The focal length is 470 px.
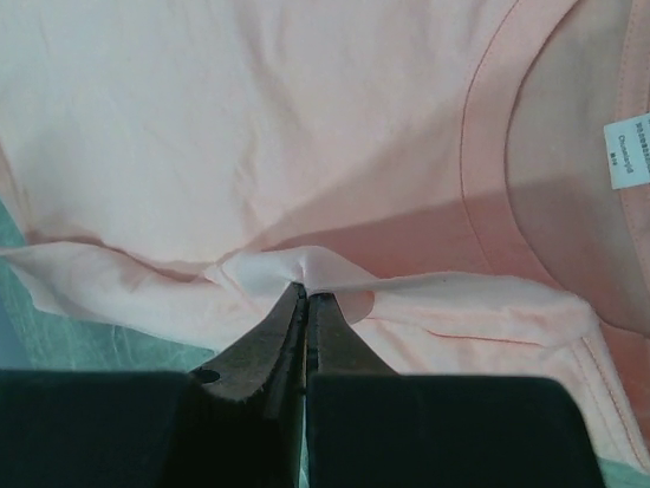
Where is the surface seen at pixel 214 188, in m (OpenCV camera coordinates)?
(-0.079, -0.040, 0.332)

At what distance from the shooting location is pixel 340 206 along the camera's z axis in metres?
0.270

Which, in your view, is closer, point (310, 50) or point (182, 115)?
point (310, 50)

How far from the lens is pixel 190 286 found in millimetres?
379

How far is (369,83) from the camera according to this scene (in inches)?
9.19

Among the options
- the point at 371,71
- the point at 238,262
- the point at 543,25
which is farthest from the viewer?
the point at 238,262

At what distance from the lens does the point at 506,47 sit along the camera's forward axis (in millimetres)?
190

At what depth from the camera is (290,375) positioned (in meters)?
0.075

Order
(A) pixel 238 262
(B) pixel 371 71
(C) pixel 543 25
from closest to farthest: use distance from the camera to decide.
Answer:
1. (C) pixel 543 25
2. (B) pixel 371 71
3. (A) pixel 238 262

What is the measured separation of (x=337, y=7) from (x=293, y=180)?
100mm

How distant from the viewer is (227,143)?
0.309m

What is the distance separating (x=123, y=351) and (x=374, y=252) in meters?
0.373

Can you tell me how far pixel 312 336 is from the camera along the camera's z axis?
9.6cm

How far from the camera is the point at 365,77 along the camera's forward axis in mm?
233

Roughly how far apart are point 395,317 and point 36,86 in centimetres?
41.5

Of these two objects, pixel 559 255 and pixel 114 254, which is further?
pixel 114 254

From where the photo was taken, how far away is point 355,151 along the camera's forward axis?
25.2 centimetres

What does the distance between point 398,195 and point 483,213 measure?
0.046m

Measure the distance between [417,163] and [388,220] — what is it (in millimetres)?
37

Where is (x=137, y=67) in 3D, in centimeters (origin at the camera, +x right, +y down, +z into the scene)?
(-13.9, -13.1, 34.0)

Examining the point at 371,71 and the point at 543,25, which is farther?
the point at 371,71

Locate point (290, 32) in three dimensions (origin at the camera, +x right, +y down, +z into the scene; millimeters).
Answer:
(-19, -116, 251)

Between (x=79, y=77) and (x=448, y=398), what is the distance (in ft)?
1.464
